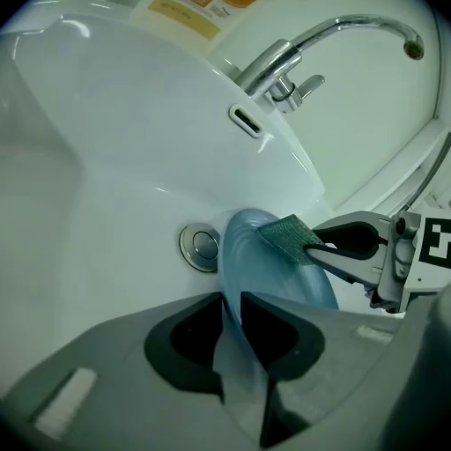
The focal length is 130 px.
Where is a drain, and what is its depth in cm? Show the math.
Position in the image: (198, 239)
Endpoints: (197, 269), (201, 222)
Apparent size = √((201 − 197)² + (269 − 222)²) = 47 px
True size ≈ 4.8 cm
Depth = focal length × true size / apparent size = 130 × 4.8 / 47 = 13.3 cm
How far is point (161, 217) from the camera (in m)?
0.121
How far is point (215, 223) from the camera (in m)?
0.160
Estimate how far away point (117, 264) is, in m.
0.075
